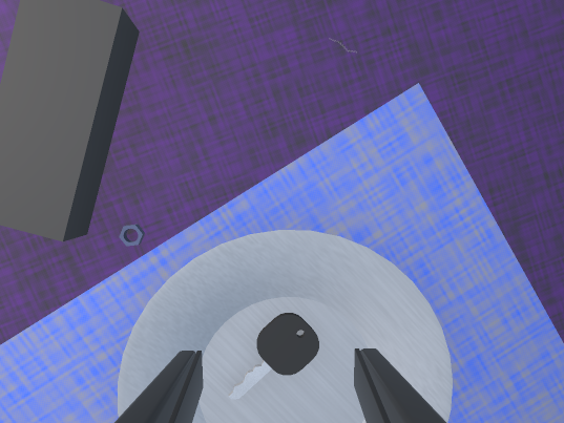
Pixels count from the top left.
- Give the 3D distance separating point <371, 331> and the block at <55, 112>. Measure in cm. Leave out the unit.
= 17.4
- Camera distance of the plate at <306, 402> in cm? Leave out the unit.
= 21.5
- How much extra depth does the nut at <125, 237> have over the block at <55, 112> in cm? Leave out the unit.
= 2.9
